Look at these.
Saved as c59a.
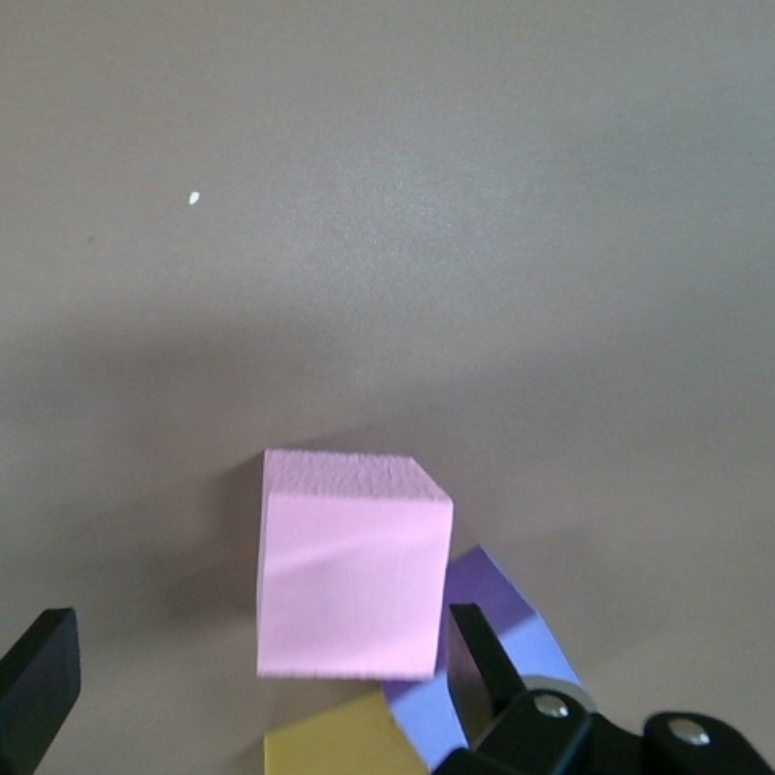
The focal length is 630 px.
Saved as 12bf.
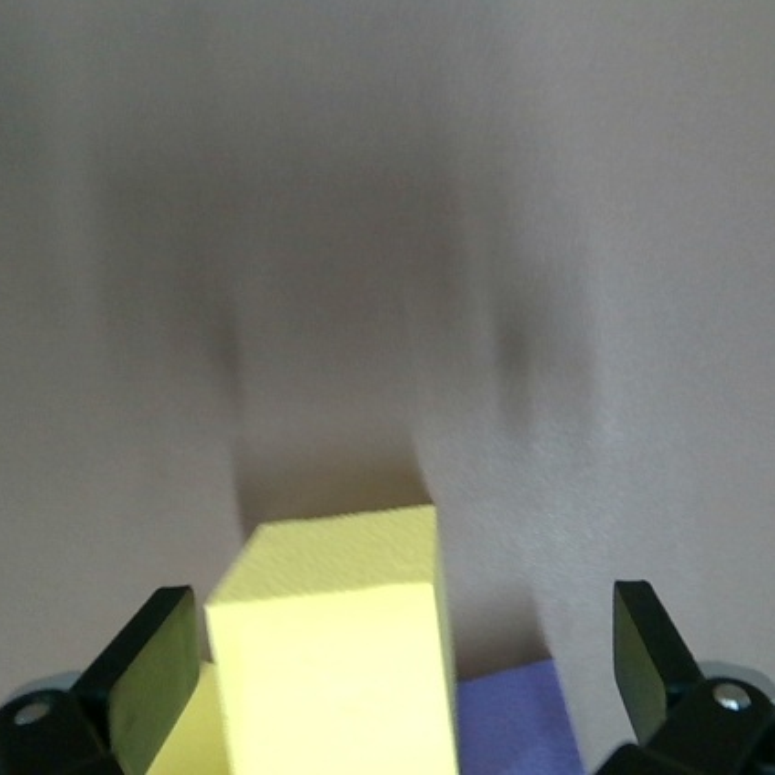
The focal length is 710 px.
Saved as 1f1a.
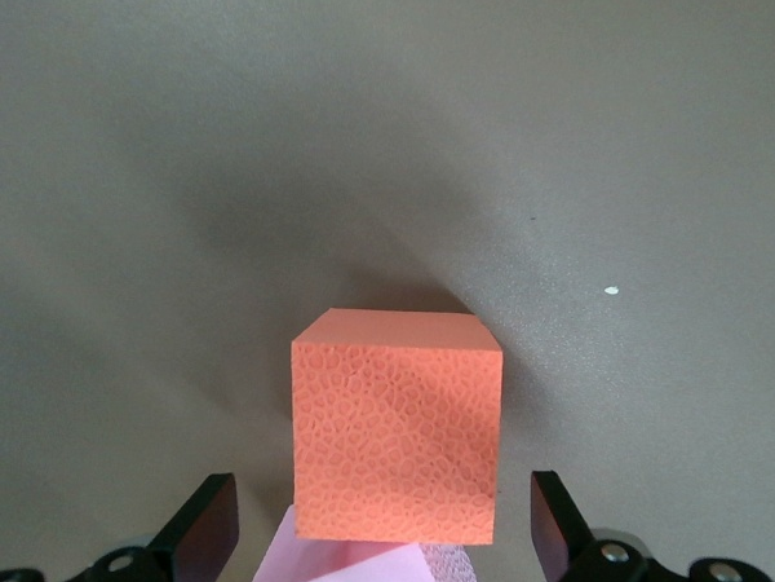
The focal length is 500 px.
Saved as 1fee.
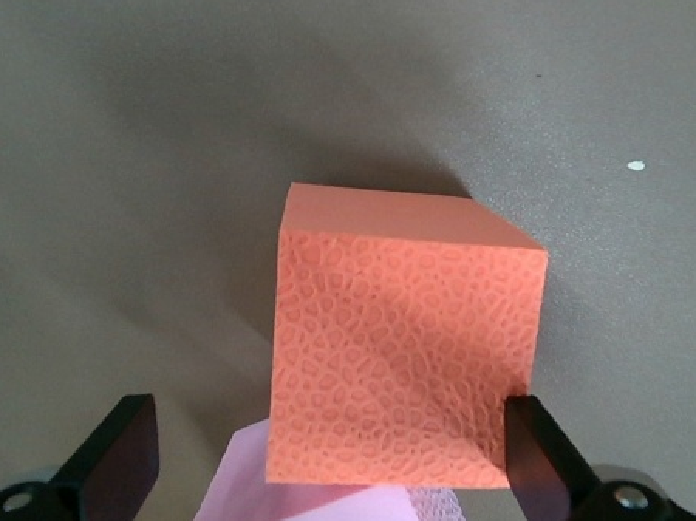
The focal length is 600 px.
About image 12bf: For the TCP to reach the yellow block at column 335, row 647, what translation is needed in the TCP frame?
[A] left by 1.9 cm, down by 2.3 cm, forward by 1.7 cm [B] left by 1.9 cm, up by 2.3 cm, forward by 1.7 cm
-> A
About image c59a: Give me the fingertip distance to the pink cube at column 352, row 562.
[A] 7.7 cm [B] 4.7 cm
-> B
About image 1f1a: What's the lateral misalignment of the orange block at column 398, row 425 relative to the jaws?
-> right by 0.6 cm
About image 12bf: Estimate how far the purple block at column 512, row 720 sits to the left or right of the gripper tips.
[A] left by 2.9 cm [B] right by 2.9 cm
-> B
